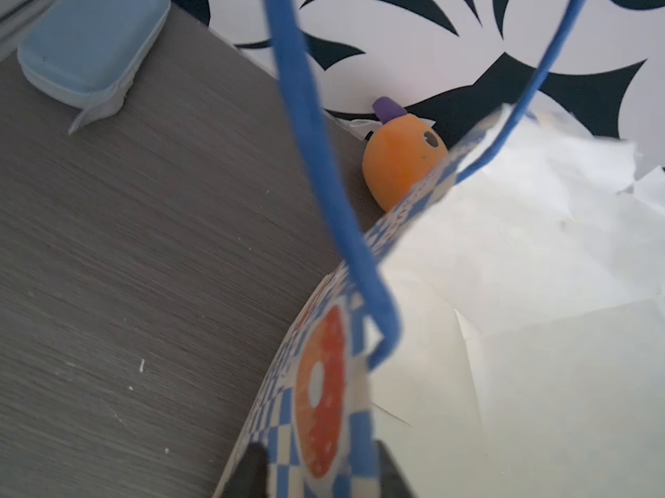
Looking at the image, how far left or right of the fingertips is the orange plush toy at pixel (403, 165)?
Right 10.7 centimetres.

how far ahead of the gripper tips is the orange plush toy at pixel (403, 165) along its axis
Approx. 33.8 centimetres.

